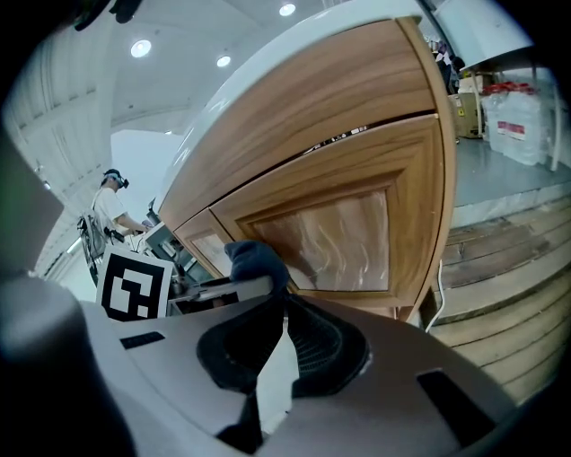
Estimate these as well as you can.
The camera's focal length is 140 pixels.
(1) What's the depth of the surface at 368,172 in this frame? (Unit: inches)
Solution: 3.6 in
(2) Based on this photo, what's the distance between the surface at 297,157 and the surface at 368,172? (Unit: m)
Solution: 0.059 m
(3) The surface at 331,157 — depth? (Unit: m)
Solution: 0.096 m
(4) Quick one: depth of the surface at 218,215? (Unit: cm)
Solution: 19.9 cm
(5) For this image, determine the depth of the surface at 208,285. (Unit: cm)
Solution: 15.5 cm
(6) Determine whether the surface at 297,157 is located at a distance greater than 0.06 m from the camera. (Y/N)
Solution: Y
